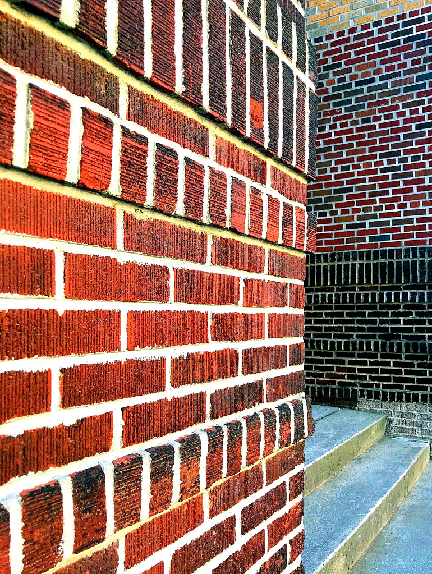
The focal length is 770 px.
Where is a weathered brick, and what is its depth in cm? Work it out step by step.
Position in the image: (110, 380)
Edges: (61, 389), (164, 372)
Apparent span = √((164 − 61)² + (389 − 372)²) = 104 px
True span ≈ 14.5 cm
Depth = focal length × true span / apparent span = 770 × 14.5 / 104 = 107.4 cm
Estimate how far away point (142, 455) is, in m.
1.08
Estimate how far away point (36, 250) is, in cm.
100.2
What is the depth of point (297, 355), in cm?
143.2
